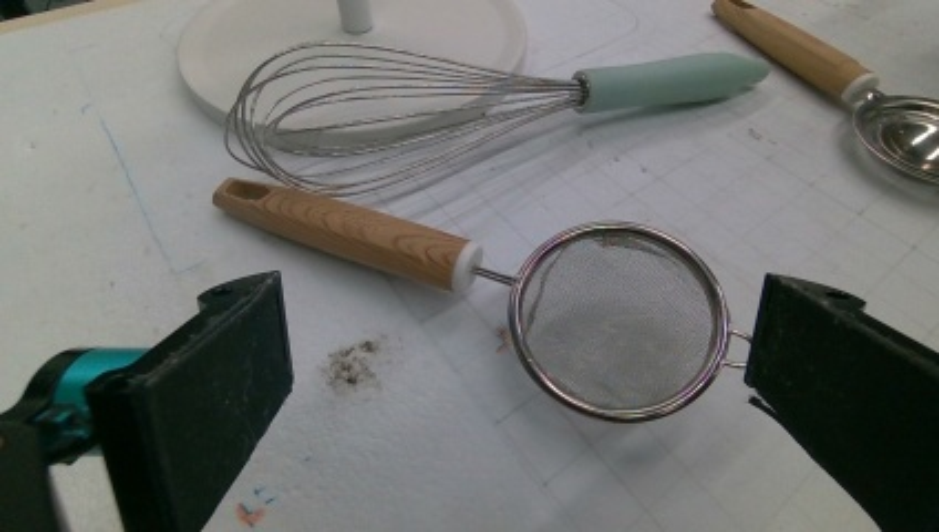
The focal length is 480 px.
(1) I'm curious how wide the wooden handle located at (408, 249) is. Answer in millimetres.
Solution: Close to 20 millimetres.
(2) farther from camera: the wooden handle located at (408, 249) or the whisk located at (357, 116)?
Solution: The whisk, I'd say.
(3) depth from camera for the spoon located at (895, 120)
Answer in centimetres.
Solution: Roughly 25 centimetres.
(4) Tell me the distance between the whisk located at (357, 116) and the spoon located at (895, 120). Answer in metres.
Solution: Best guess: 0.28 metres.
